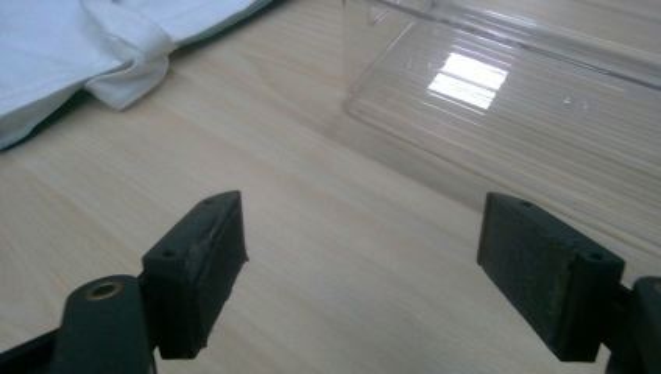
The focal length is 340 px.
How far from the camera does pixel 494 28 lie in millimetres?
258

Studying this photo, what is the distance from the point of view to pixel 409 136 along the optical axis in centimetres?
20.5

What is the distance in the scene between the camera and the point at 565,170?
0.187 meters

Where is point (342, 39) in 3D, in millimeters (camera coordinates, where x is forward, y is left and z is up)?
(260, -10, 114)

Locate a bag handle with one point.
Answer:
[130, 74]

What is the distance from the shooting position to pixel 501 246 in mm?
89

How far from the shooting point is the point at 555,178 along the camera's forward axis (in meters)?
0.185

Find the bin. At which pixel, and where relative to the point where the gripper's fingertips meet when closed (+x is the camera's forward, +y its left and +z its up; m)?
(516,94), offset (0.107, -0.114, 0.070)

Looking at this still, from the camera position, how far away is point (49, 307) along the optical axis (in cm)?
16.4

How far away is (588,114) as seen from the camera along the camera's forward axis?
20.8 centimetres

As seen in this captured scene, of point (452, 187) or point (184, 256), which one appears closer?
point (184, 256)

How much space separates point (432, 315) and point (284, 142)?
0.413ft

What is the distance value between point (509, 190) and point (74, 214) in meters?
0.243

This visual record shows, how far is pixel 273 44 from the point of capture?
0.261 metres

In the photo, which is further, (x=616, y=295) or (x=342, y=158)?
(x=342, y=158)

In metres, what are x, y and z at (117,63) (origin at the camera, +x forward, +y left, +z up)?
(0.236, 0.148, 0.088)

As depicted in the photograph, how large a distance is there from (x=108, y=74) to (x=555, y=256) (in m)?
0.265

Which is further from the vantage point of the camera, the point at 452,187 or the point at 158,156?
the point at 158,156

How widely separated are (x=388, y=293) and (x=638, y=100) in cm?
20.5
